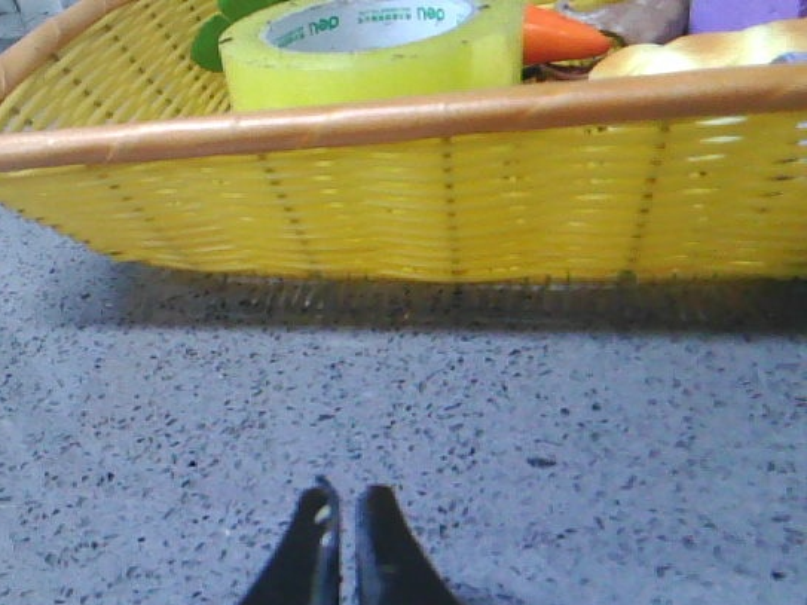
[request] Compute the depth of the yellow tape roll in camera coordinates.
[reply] That's 307 millimetres.
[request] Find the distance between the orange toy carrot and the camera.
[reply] It's roughly 312 millimetres from the lens.
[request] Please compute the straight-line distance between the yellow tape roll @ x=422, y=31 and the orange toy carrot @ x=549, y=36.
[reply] Just about 55 millimetres.
